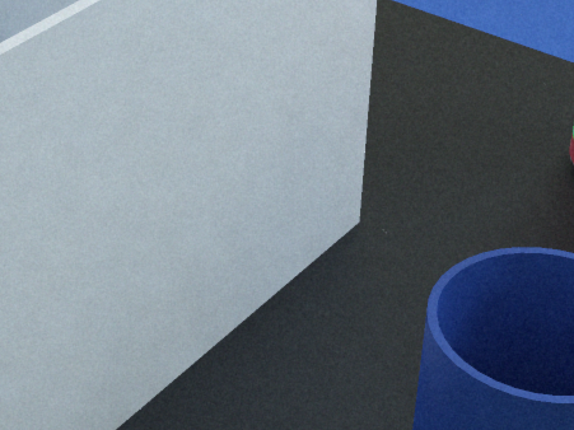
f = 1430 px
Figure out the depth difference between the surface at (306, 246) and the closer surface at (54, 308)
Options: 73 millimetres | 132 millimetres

132 millimetres

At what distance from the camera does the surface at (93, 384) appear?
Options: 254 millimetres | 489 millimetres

489 millimetres

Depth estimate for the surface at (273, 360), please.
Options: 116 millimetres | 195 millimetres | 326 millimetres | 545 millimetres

545 millimetres

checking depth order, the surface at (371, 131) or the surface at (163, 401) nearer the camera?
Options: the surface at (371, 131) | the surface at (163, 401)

the surface at (163, 401)

